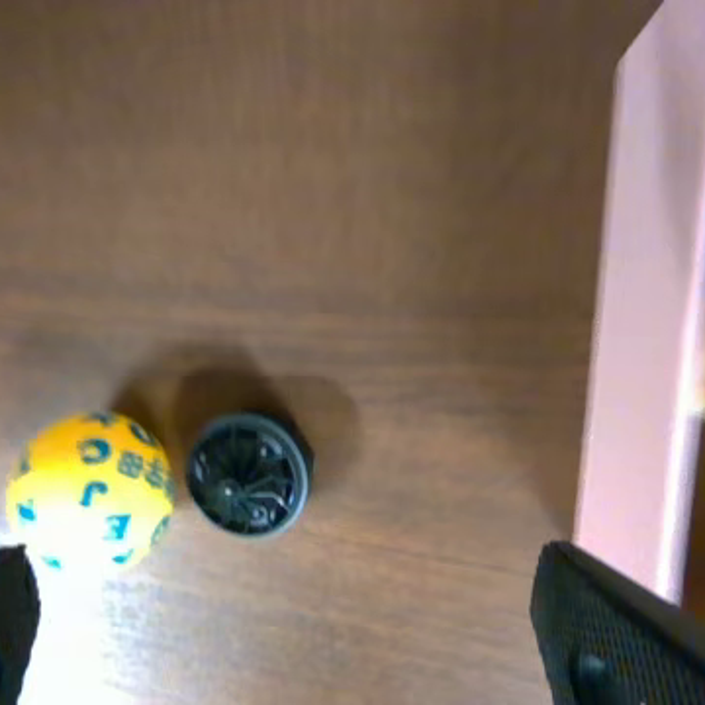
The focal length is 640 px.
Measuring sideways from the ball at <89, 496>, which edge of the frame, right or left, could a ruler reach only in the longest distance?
right

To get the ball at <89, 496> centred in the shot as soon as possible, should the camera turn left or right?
left

